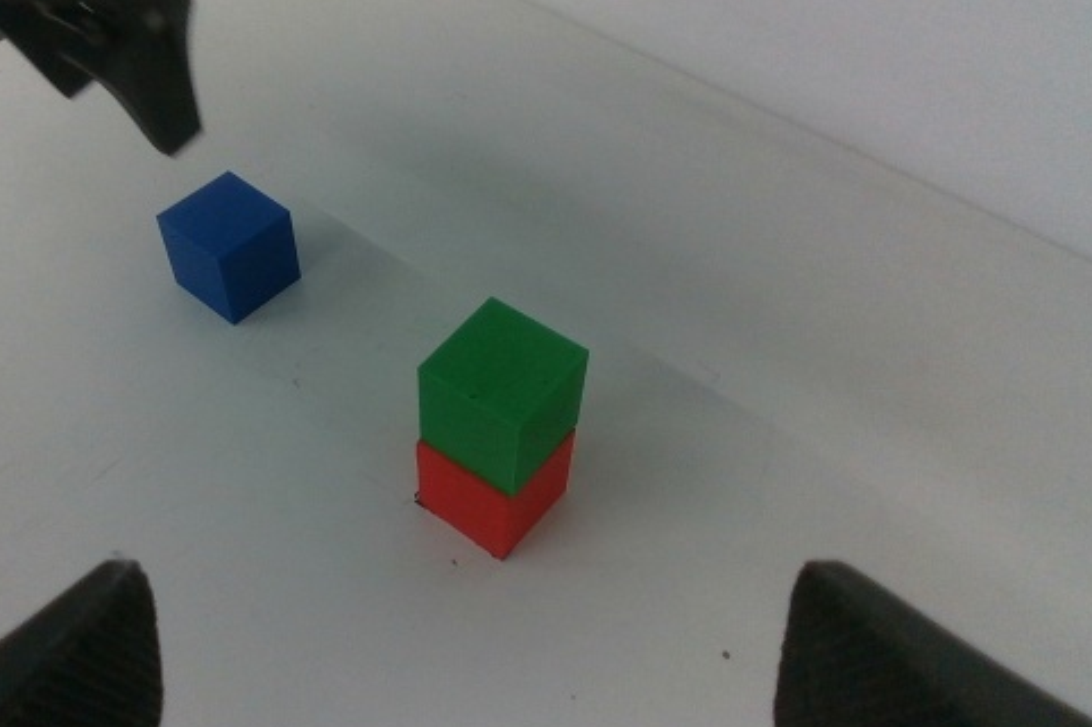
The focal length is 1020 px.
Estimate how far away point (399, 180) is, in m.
0.625
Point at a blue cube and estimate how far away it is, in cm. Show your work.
Location: (225, 229)
Edges: (197, 190), (267, 301)
Apparent span = √((267 − 197)² + (301 − 190)²) = 131 px
Actual span ≈ 7.0 cm
Depth = focal length × actual span ÷ apparent span = 1020 × 7.0 ÷ 131 = 54.5 cm
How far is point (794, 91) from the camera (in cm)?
64.4
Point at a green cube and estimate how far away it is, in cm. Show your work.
Location: (501, 377)
Edges: (456, 460), (542, 324)
Apparent span = √((542 − 456)² + (460 − 324)²) = 161 px
Actual span ≈ 6.7 cm
Depth = focal length × actual span ÷ apparent span = 1020 × 6.7 ÷ 161 = 42.4 cm
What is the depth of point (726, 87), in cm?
67.8
